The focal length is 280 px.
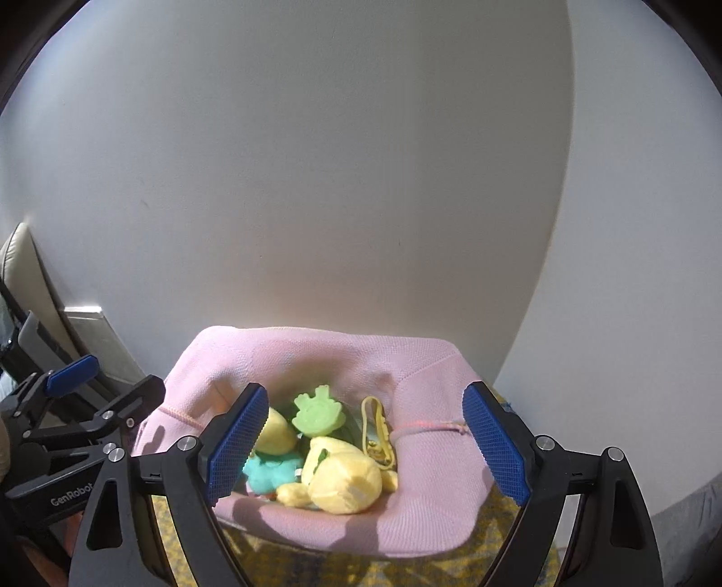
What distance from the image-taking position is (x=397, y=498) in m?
0.163

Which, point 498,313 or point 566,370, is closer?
point 566,370

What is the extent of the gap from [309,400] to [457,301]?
0.787ft

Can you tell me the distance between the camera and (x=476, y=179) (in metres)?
0.274

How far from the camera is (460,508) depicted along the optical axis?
14.4 centimetres

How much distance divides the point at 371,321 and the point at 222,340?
0.212 metres

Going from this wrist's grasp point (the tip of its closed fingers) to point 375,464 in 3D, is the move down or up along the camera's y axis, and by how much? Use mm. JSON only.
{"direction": "down", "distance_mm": 85}

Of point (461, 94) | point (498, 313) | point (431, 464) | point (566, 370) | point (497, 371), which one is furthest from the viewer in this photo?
point (497, 371)

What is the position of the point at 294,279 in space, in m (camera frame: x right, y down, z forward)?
(-0.095, -0.029, 0.368)

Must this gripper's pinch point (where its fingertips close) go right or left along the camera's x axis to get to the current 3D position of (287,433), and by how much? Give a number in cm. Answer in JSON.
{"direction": "left", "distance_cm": 8.0}

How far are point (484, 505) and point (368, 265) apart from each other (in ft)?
0.957

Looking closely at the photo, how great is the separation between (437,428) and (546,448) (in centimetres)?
14.8

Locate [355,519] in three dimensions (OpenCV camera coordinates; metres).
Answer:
(-0.006, 0.150, 0.147)

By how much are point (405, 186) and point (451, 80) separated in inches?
5.27

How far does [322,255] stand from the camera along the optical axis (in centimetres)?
34.4

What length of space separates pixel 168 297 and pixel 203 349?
231 millimetres

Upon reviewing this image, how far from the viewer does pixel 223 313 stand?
41.1 centimetres

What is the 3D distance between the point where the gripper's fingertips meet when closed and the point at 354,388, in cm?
14.0

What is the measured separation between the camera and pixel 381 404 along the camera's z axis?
25.0 cm

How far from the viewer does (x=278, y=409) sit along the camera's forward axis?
26.7 cm

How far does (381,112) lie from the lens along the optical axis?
0.236 m

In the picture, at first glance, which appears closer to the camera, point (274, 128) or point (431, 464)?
point (431, 464)

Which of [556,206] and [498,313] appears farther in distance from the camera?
[498,313]

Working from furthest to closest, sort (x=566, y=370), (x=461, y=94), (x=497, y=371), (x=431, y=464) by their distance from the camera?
(x=497, y=371)
(x=566, y=370)
(x=461, y=94)
(x=431, y=464)

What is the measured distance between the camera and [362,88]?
21.9cm

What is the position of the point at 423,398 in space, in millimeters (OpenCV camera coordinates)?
(50, 82, 223)

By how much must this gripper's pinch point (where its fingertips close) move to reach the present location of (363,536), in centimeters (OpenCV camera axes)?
(-0.2, 11.8, 0.4)
